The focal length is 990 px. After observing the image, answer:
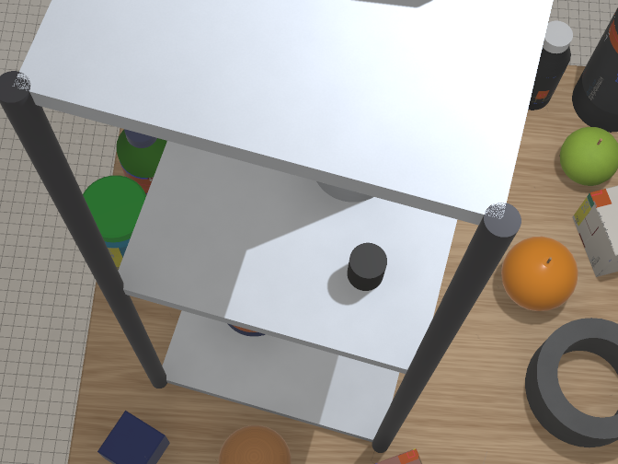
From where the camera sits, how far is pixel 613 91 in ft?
3.308

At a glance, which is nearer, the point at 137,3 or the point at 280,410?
the point at 137,3

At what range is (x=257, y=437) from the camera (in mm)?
888

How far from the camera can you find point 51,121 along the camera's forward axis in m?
1.747

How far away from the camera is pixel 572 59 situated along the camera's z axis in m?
1.821

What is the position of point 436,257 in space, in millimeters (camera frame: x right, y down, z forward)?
(91, 18, 712)

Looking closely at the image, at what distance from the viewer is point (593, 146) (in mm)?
1009

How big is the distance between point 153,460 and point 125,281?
0.279 m

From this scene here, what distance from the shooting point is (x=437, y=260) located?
2.333 feet

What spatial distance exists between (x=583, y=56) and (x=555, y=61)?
0.874 meters

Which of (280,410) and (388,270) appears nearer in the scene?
(388,270)

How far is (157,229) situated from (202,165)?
2.35 inches

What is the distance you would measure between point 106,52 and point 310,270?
0.295m

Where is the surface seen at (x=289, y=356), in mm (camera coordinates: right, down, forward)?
(-19, 121, 967)

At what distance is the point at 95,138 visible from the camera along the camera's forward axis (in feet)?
5.700

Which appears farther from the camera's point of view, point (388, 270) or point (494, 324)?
point (494, 324)

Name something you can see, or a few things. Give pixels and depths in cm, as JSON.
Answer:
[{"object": "cap", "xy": [367, 266], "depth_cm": 67.8}, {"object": "cube", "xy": [133, 442], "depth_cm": 90.1}]

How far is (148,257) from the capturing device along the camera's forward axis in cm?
70.6
